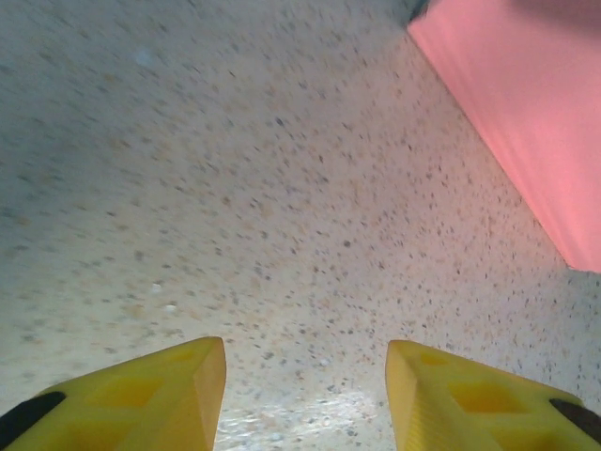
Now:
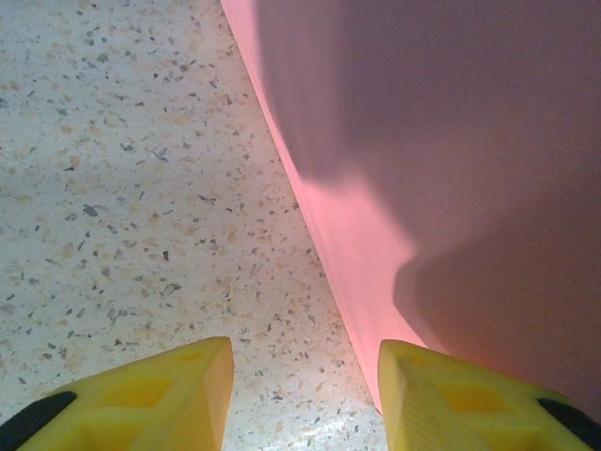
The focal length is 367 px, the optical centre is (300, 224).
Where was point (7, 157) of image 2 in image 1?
[237, 81]
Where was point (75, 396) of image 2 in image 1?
on the gripper
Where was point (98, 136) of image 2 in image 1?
[286, 76]
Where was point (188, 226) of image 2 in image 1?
[335, 143]
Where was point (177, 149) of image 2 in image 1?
[332, 91]
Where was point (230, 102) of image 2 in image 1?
[366, 65]
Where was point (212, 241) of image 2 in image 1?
[349, 155]
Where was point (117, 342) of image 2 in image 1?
[290, 207]
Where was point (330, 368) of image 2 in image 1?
[416, 256]
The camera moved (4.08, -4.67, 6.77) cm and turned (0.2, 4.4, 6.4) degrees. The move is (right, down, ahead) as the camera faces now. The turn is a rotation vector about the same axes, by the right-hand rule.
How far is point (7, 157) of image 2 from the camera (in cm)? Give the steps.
Same point in image 1: (237, 81)
Lens distortion: small
With the camera's turn undone = (237, 81) rotated by (-0.2, -4.4, -6.4) degrees = (192, 90)
Parallax in x = 192 − 7 = 185 px
Pixels from centre = 192 − 300 = -108 px
Depth = (focal length × move right − pixels from centre × move ahead) ÷ parallax = (367 × 4.08 − (-108) × 6.77) ÷ 185 = (1497.36 − (-731.16)) ÷ 185 = 2228.52 ÷ 185 = 12.0 cm
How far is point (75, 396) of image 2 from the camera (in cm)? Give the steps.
Same point in image 1: it moves with the camera, so can't triangulate
Depth ≈ 6.3 cm
